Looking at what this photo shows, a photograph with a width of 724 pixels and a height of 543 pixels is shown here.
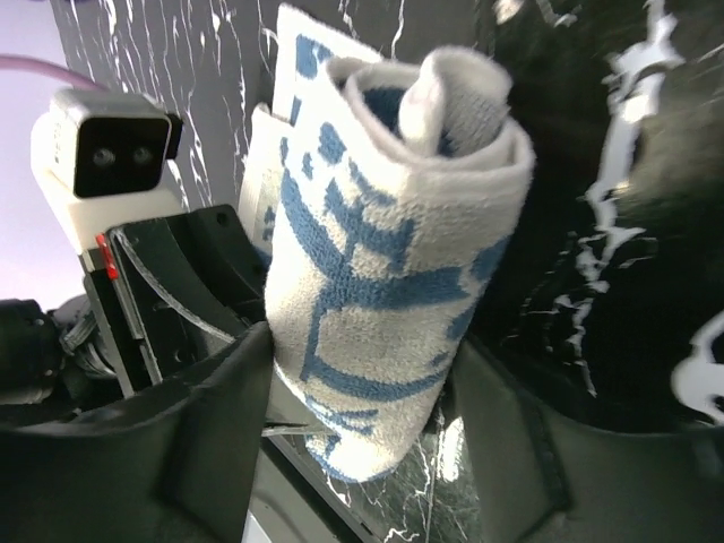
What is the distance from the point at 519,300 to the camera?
0.427 feet

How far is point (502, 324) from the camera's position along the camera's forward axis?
138 mm

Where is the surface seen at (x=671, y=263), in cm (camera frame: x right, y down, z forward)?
(6.7, -0.3, 9.7)

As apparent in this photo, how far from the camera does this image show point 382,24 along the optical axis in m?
0.14

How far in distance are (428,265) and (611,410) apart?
4.4cm

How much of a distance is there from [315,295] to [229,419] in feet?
0.12

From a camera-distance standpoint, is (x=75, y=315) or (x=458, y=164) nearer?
(x=458, y=164)

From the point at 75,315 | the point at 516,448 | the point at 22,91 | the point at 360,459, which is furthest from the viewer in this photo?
the point at 22,91

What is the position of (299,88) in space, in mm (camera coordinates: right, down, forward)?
(-28, -77, 182)

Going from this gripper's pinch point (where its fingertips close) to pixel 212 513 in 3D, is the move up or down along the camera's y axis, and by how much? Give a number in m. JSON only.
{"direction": "down", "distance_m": 0.030}

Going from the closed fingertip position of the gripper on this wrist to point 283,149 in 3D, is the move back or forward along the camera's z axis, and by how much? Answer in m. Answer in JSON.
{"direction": "forward", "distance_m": 0.053}

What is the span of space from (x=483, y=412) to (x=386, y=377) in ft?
0.09

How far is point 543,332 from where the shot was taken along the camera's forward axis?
127mm

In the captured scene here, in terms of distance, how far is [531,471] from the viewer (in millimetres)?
79

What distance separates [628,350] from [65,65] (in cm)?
67.6

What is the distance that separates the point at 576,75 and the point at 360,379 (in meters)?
0.09

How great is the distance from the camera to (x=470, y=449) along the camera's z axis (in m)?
0.13

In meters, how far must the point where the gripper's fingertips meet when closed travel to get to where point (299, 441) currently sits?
0.18

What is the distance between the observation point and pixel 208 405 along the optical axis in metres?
0.09

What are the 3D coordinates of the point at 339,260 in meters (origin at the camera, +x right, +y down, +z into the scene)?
(-0.006, -0.004, 0.101)

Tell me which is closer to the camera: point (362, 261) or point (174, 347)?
point (362, 261)

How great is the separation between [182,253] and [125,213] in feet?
0.13

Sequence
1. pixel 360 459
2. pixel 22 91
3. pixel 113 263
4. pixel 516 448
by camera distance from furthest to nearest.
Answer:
1. pixel 22 91
2. pixel 113 263
3. pixel 360 459
4. pixel 516 448

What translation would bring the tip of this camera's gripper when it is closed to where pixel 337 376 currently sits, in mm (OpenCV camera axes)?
(-7, 10, -21)

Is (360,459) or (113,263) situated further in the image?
(113,263)

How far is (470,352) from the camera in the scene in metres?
0.12

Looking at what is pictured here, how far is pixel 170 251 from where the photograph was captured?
0.634 ft
